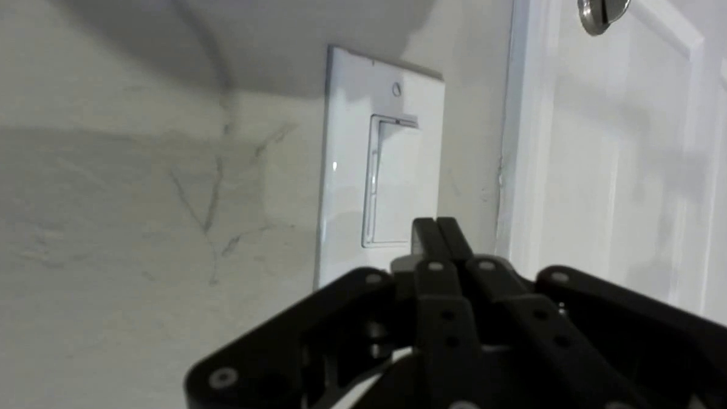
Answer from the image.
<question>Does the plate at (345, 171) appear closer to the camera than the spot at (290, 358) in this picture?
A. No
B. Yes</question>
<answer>A. No</answer>
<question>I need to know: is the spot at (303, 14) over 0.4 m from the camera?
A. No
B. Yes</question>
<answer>A. No</answer>
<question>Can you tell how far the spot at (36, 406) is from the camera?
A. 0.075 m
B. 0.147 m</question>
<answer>B. 0.147 m</answer>
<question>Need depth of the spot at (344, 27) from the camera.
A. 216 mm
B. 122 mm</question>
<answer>A. 216 mm</answer>
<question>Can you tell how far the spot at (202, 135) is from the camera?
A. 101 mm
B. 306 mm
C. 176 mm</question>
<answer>C. 176 mm</answer>
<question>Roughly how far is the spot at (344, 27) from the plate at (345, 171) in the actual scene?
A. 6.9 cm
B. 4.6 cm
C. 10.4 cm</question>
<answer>A. 6.9 cm</answer>
